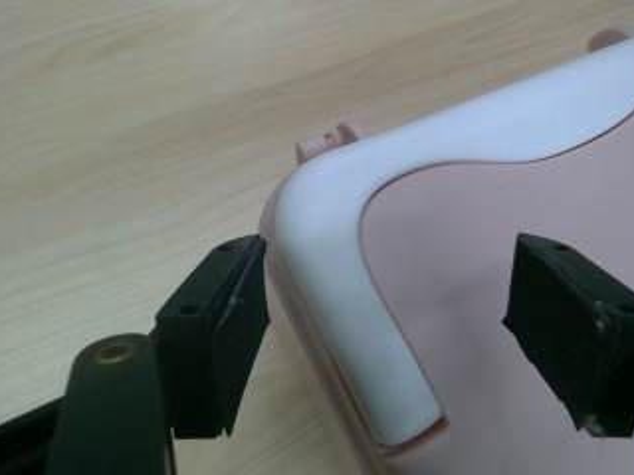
Point column 413, row 363 is less than 2 inches from camera, true? (Y/N)
=> N
How much more distant than point column 28, row 185 is point column 351, row 58 (inches)?
=> 2
How far does point column 434, row 50 lie from the point of view of this shot (inches)?
=> 13
How far does the camera sit from point column 583, row 200 (inches)?
=> 5
